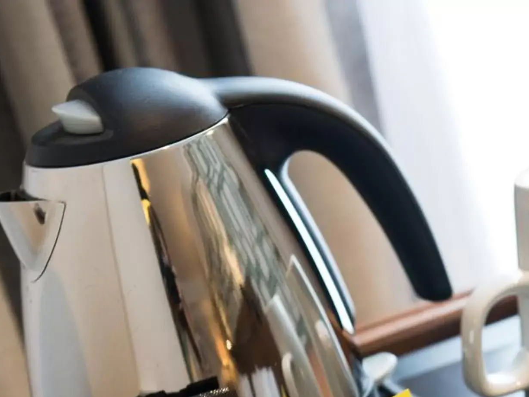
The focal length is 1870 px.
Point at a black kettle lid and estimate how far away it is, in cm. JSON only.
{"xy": [125, 116], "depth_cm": 73.0}
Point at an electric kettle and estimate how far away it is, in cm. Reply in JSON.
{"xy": [197, 251], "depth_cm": 75.1}
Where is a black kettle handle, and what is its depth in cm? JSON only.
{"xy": [352, 155], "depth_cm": 82.9}
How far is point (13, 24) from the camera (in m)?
1.015
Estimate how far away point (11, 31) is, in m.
1.017
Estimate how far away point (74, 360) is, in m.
0.762
